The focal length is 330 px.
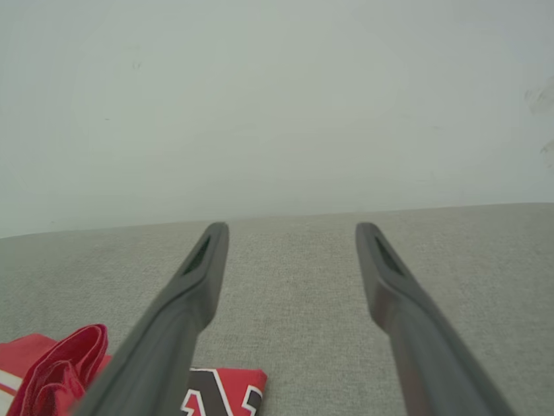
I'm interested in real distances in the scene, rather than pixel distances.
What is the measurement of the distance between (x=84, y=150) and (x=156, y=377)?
79.9cm

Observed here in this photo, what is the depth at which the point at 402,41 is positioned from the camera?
1.729 ft

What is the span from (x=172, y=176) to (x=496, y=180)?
654 millimetres

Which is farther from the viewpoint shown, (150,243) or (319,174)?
(319,174)

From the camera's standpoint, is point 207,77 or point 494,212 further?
point 207,77

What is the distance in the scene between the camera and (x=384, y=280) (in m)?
0.081

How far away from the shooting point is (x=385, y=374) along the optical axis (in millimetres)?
220

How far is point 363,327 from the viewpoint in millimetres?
258

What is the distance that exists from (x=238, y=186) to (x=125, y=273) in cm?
34.0

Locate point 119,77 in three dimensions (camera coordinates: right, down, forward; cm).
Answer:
(-31.0, -25.8, 64.3)

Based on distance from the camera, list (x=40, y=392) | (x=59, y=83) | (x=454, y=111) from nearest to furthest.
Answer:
(x=40, y=392)
(x=454, y=111)
(x=59, y=83)

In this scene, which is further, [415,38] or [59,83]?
[59,83]

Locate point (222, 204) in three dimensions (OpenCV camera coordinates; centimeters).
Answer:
(-12.0, -1.0, 71.7)

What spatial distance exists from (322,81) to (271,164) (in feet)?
0.604

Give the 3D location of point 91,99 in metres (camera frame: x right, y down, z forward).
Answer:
(-0.383, -0.224, 0.673)

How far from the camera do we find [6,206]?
33.49 inches

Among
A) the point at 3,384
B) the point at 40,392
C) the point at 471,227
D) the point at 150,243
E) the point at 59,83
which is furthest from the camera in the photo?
the point at 59,83

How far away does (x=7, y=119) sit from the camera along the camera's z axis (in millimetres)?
733

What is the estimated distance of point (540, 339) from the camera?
224 mm

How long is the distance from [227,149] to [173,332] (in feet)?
2.022

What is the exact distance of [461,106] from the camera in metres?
0.549

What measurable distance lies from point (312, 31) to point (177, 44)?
24.7 centimetres

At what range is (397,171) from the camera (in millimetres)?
619
